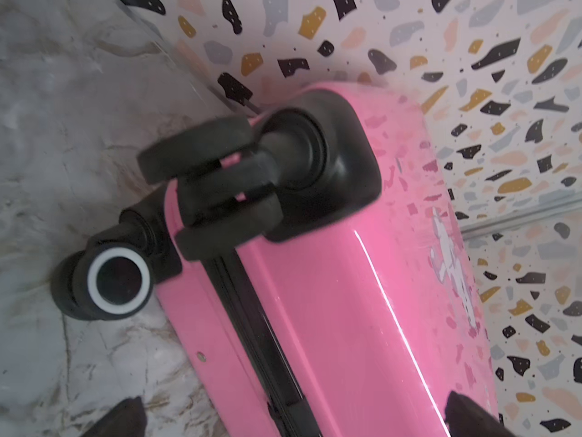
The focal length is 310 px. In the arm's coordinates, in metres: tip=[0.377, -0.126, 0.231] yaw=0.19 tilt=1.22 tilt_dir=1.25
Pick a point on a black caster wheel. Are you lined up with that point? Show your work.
Black caster wheel: at (254, 216)
Where the gripper would land, going straight down: (45, 414)
Offset right in the image ≈ -0.003 m
Offset up in the image ≈ 0.074 m
Image right, in the arm's axes = (cos(yaw), sin(yaw)) = (cos(0.19), sin(0.19)) = (0.982, 0.189)
Image up, in the arm's axes = (-sin(yaw), cos(yaw)) = (-0.189, 0.982)
Move = offset right × image right + offset up × image up = -0.003 × (0.982, 0.189) + 0.074 × (-0.189, 0.982) = (-0.017, 0.072) m
Target = tip + move = (0.377, -0.126) + (-0.017, 0.072) = (0.360, -0.054) m
Length of the move = √((-0.017)² + 0.072²) = 0.074 m
Lined up (within 0.02 m)? 0.074 ≥ 0.02, so no
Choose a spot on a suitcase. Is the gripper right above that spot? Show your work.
Suitcase: at (293, 243)
Where the gripper would land, going straight down: (45, 414)
Offset right in the image ≈ 0.052 m
Offset up in the image ≈ 0.090 m
Image right, in the arm's axes = (cos(yaw), sin(yaw)) = (cos(0.19), sin(0.19)) = (0.982, 0.189)
Image up, in the arm's axes = (-sin(yaw), cos(yaw)) = (-0.189, 0.982)
Move = offset right × image right + offset up × image up = 0.052 × (0.982, 0.189) + 0.090 × (-0.189, 0.982) = (0.034, 0.098) m
Target = tip + move = (0.377, -0.126) + (0.034, 0.098) = (0.411, -0.028) m
Length of the move = √(0.034² + 0.098²) = 0.104 m
Lined up (within 0.02 m)? 0.104 ≥ 0.02, so no
